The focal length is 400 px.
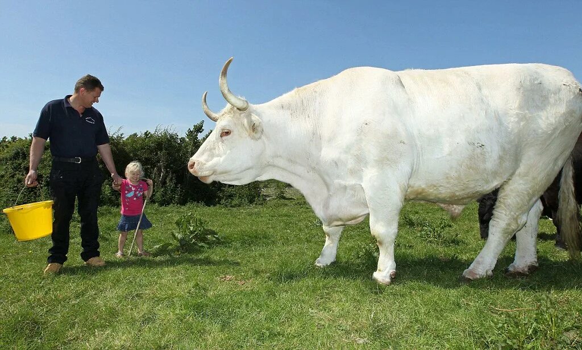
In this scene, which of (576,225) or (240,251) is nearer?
(576,225)

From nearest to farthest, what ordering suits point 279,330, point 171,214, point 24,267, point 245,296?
point 279,330, point 245,296, point 24,267, point 171,214

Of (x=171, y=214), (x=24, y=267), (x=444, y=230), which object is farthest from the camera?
(x=171, y=214)

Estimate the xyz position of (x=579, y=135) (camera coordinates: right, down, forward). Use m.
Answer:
(3.54, -0.49, 4.95)

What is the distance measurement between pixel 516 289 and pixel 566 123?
78.7 inches

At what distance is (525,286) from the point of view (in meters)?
4.36

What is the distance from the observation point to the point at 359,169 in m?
4.48

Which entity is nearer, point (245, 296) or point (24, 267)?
point (245, 296)

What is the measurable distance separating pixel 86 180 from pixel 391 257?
4.27m

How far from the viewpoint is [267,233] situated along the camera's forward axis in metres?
8.37

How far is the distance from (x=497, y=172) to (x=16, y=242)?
370 inches

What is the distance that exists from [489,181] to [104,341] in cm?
425

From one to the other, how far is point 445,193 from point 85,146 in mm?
4770

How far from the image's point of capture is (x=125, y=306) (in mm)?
4039

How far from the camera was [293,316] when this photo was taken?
12.0 ft

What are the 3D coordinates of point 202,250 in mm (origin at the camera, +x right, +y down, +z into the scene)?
(-1471, 1258, 6707)

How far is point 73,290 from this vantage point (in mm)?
4555

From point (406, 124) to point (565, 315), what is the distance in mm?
2302

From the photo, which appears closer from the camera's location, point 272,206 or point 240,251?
point 240,251

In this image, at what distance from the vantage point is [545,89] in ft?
15.3

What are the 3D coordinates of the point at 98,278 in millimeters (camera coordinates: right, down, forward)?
(-2369, 1270, 4949)

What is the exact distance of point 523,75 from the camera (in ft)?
15.4

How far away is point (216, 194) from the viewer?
16922 millimetres
